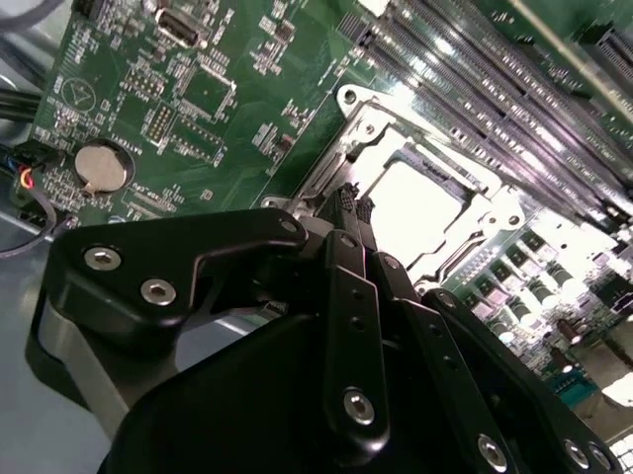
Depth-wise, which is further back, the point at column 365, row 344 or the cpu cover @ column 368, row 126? cpu cover @ column 368, row 126
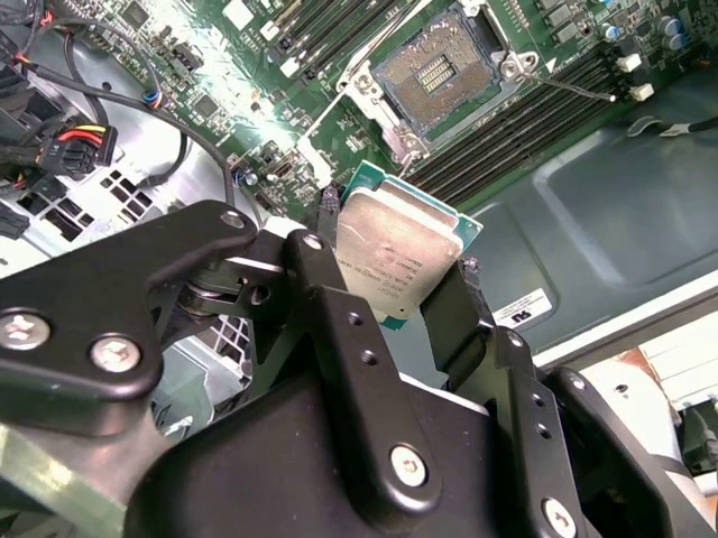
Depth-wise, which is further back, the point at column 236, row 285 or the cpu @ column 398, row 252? cpu @ column 398, row 252
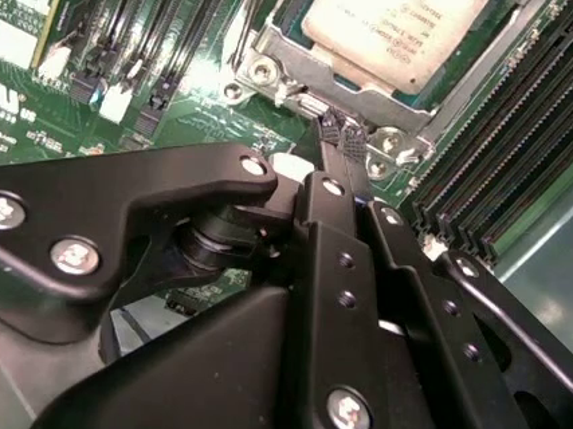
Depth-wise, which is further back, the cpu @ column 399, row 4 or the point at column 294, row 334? cpu @ column 399, row 4
